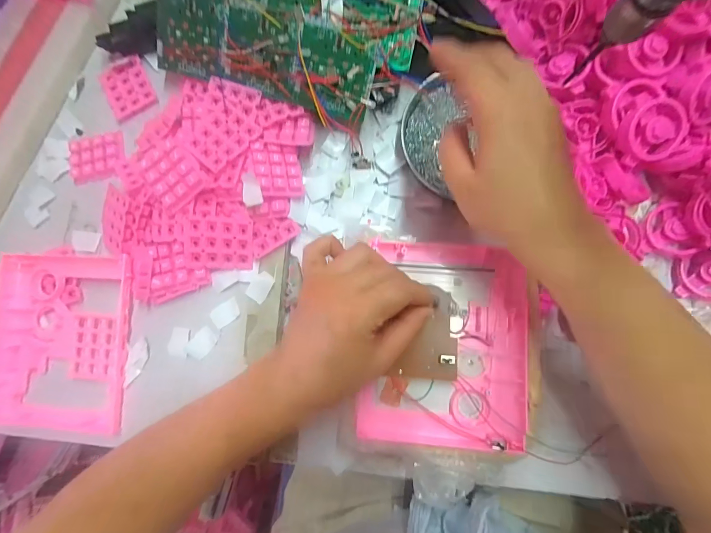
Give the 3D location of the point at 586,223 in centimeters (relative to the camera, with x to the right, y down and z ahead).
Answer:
(13.2, -2.4, 19.9)

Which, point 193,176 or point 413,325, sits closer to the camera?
point 413,325

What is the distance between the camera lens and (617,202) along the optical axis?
307mm

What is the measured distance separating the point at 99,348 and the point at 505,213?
0.386 m

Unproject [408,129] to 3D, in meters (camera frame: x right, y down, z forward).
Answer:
(0.053, -0.135, 0.349)

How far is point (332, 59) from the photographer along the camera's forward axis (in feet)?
1.055

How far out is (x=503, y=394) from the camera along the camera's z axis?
0.932 feet

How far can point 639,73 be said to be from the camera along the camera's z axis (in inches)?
11.66

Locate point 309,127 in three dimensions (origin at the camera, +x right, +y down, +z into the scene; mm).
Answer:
(-46, -137, 349)

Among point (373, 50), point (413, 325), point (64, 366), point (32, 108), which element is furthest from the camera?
point (32, 108)

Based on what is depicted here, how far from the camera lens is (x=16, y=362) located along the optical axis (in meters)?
0.346

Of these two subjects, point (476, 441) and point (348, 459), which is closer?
point (476, 441)

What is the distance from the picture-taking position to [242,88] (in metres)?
0.345

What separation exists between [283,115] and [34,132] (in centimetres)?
27.7

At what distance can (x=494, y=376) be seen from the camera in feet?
0.950

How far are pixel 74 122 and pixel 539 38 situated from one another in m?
0.482

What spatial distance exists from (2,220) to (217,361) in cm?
29.4

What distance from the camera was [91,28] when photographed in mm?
396

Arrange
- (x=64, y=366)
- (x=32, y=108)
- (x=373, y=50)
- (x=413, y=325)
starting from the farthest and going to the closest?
(x=32, y=108)
(x=64, y=366)
(x=373, y=50)
(x=413, y=325)

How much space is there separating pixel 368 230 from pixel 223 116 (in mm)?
176

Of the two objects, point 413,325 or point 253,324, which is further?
point 253,324

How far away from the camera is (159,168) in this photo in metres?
0.323

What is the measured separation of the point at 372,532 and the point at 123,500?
0.185m
